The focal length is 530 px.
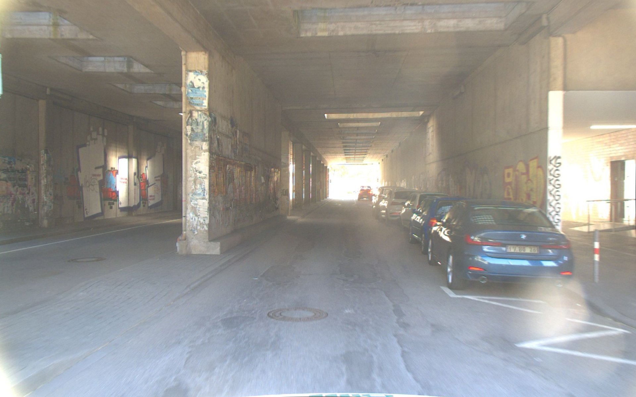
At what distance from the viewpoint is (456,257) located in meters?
8.82

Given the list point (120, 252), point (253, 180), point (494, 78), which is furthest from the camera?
point (253, 180)

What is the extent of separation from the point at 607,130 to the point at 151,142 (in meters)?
23.6

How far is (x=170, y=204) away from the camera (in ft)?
113

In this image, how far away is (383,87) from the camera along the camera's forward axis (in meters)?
20.2

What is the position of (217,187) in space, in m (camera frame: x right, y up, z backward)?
(-2.42, 0.18, -12.20)

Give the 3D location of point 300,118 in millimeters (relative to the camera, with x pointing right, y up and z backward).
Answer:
(-1176, 3723, -27301)

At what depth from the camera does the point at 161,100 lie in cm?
2200

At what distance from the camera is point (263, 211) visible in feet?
62.0

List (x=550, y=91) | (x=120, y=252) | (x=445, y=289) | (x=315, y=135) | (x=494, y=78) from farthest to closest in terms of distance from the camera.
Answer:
(x=315, y=135), (x=494, y=78), (x=120, y=252), (x=550, y=91), (x=445, y=289)

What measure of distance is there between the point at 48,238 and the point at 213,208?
29.2 ft

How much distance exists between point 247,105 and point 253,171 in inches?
79.9

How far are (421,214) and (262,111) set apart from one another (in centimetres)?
718

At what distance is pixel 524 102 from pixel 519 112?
392 mm

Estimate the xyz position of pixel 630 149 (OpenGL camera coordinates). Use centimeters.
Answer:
(1038, 148, -1804)

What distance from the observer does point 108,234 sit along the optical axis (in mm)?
19007

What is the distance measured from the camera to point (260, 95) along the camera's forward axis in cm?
1818

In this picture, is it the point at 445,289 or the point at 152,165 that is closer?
the point at 445,289

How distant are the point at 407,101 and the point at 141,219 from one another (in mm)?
13807

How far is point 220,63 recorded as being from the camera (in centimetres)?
1260

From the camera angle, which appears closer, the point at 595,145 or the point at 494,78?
the point at 494,78

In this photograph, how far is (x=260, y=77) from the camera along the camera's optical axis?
18.1m

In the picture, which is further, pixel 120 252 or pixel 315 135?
pixel 315 135
